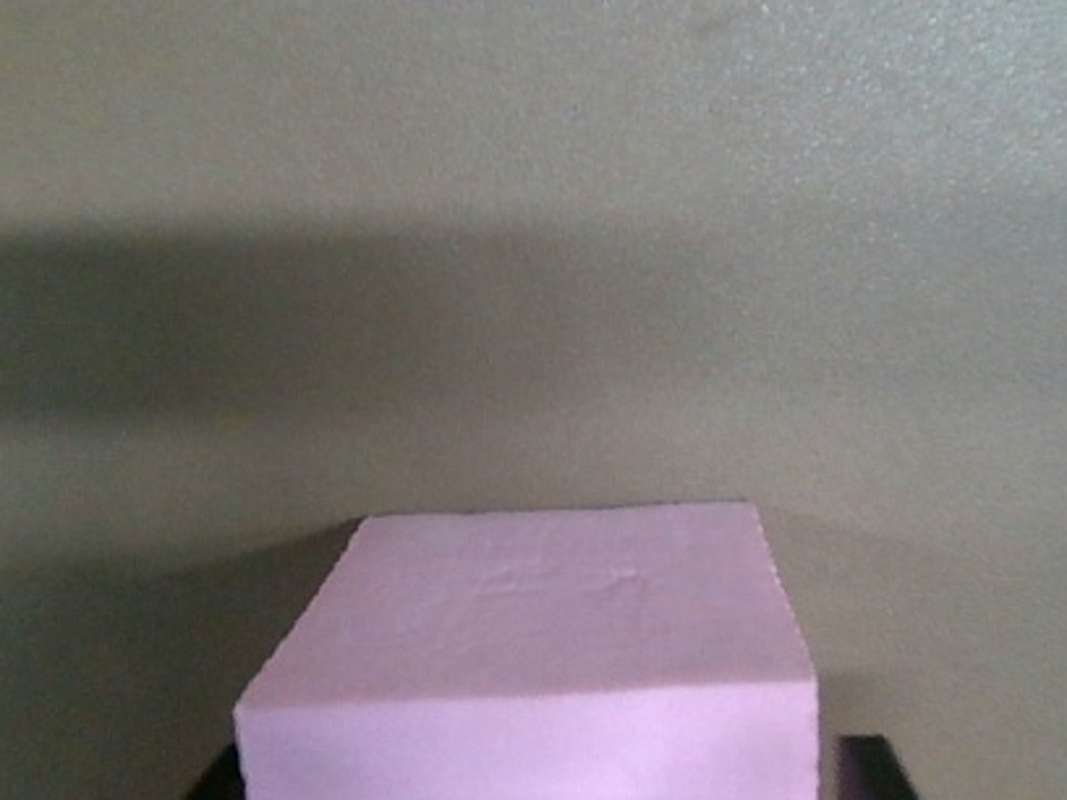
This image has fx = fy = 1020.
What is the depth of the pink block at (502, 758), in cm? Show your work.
Physical size ≈ 6.3 cm
Endpoints: (244, 758), (817, 758)
Size in the image = 817 − 244 = 573 px
Depth = focal length × physical size / size in the image = 1020 × 6.3 / 573 = 11.2 cm
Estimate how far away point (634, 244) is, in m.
0.156
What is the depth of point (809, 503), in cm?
16.6
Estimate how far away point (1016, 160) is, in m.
0.155
